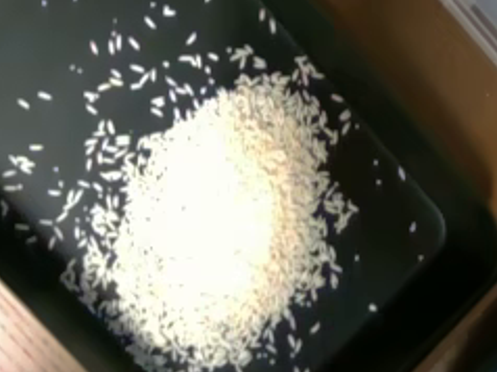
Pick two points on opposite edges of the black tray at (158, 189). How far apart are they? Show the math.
Physical span ≈ 19.9 cm
Opposite edges: (32, 308), (330, 28)
Span in pixels = sqrt((330 - 32)^2 + (308 - 28)^2) = 409 px
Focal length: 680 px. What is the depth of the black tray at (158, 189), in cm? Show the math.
Depth = focal length * physical span / span in pixels = 680 * 19.9 / 409 = 33.1 cm
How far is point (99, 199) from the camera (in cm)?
33.3
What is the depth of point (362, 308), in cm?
35.3
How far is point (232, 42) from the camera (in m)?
0.345
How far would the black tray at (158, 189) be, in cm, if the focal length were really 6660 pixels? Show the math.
Depth = focal length * physical span / span in pixels = 6660 * 19.9 / 409 = 324.0 cm
